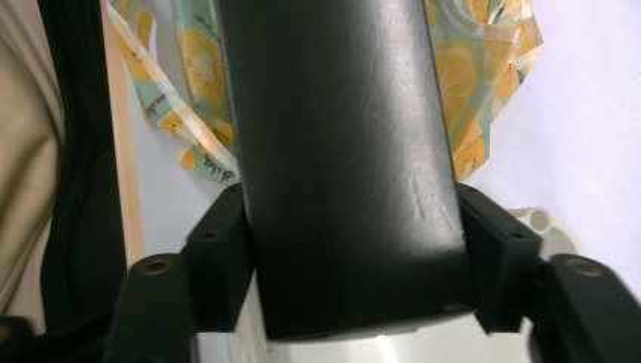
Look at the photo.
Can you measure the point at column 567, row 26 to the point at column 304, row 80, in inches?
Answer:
10.9 in
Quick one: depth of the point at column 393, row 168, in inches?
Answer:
3.3 in
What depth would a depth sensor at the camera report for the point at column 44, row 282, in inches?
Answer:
10.6 in
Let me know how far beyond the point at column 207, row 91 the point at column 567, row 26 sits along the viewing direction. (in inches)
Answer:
2.5 in
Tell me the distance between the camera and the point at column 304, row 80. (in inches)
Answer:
3.3 in
